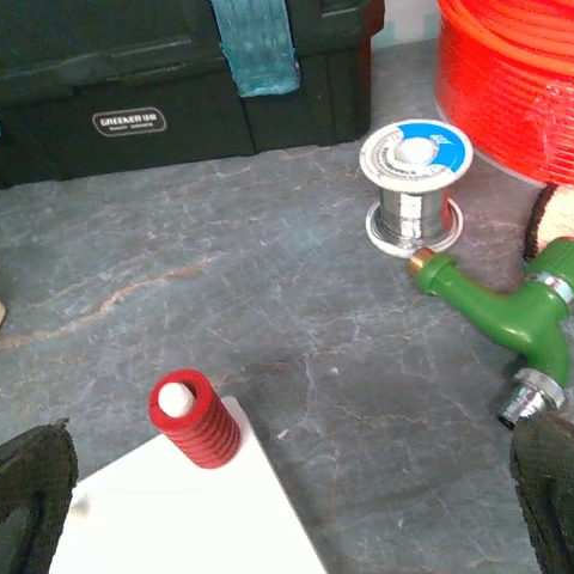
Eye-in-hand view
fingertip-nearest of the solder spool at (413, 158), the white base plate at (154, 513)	the white base plate
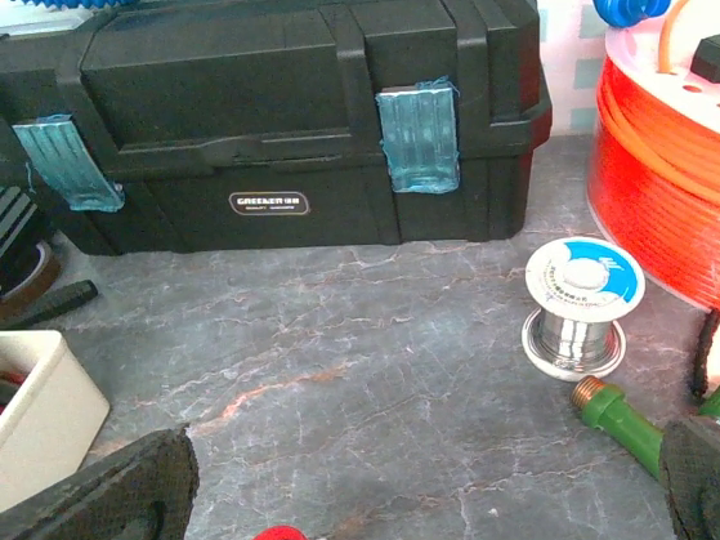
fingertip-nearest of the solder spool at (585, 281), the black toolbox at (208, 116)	the solder spool
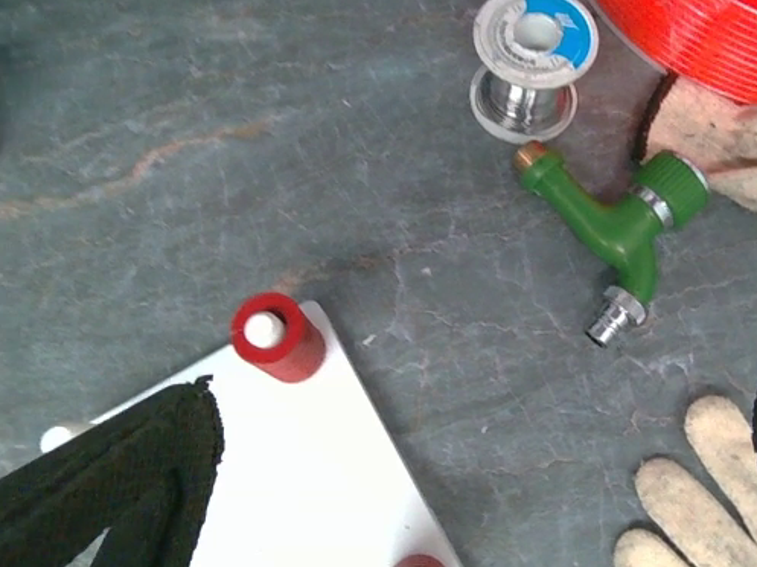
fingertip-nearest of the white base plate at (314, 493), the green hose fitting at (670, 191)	the white base plate
